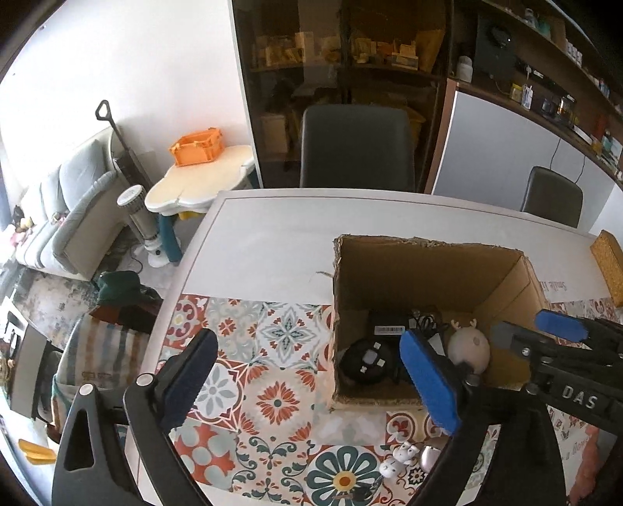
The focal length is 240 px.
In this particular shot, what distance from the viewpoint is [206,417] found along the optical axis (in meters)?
0.252

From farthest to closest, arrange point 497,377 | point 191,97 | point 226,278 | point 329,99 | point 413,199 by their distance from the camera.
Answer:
point 191,97
point 329,99
point 413,199
point 226,278
point 497,377

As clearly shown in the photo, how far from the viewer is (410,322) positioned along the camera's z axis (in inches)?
11.45

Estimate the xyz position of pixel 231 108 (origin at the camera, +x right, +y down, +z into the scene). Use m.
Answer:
(-0.455, -0.924, 1.139)

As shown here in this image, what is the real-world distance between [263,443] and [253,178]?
120.1 cm

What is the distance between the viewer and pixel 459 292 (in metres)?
0.272

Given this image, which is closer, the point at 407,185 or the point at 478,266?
the point at 478,266

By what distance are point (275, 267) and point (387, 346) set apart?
9.21 inches

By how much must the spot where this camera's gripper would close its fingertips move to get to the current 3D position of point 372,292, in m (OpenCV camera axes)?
(0.079, 0.000, 0.158)

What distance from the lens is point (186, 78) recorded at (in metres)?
0.958

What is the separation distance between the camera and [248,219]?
484mm

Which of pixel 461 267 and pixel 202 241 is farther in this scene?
pixel 202 241

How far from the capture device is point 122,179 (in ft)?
4.162

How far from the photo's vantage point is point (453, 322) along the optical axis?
0.288 meters

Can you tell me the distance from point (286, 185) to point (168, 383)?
49.93 inches

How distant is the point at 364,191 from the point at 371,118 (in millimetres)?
356

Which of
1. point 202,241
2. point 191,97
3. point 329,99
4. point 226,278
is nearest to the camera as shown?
point 226,278

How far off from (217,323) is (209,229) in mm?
224

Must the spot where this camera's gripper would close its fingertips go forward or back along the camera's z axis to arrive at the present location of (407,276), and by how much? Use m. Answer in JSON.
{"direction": "forward", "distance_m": 0.127}

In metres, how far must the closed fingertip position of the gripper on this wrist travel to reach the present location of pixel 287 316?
0.221

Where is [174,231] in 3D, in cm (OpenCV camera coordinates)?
(-81.0, -20.2, 126.7)

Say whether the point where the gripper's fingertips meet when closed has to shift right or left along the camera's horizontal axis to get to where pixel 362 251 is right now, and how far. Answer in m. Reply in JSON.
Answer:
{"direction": "right", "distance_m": 0.054}

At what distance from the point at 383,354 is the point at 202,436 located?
25.7 cm

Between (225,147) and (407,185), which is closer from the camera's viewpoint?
(407,185)

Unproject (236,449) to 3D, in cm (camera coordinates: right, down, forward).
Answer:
(-9.1, 23.4, 22.6)

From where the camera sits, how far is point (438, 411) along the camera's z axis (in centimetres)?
6.6

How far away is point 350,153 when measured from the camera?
73.0cm
